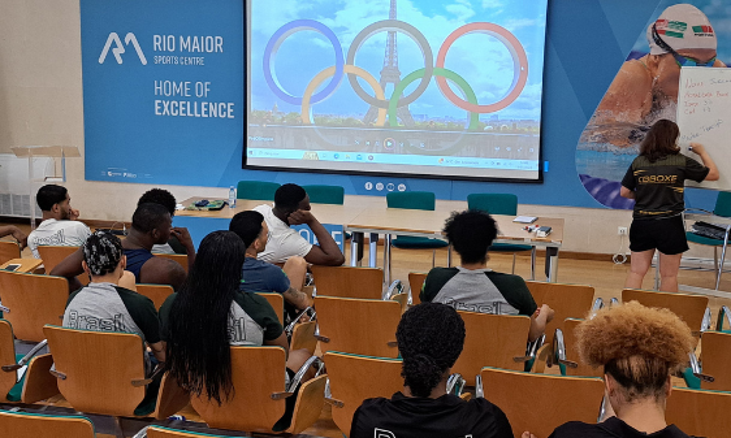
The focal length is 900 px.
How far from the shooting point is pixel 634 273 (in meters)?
7.33

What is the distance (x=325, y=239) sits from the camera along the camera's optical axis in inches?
226

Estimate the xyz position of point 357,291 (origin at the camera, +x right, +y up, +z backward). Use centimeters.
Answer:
(-6, -45, -553)

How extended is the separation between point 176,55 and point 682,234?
5733 millimetres

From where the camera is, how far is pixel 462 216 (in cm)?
444

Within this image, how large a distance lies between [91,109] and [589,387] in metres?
8.22

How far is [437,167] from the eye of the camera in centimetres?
969

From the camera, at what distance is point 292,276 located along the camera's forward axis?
540cm

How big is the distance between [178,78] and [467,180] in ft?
11.2

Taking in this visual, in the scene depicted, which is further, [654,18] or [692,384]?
[654,18]

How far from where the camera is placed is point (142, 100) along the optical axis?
1014 cm

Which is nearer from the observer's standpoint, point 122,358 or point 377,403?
point 377,403

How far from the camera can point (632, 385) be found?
253 cm

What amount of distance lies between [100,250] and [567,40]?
6458mm

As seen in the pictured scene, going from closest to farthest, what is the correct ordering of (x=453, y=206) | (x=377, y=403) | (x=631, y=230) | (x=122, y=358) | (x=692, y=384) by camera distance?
(x=377, y=403)
(x=122, y=358)
(x=692, y=384)
(x=631, y=230)
(x=453, y=206)

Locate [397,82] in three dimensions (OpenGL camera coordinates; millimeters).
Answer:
(333, 1457, -9624)

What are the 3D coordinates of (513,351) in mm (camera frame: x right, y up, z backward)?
(676, -612, -4185)

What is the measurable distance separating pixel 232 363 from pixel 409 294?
2.38 m

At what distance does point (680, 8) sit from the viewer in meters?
8.90

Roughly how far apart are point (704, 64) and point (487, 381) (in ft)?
21.1

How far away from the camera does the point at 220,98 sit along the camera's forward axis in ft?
32.8

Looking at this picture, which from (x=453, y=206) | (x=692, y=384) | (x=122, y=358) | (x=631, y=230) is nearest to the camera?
(x=122, y=358)

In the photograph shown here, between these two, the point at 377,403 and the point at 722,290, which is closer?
the point at 377,403
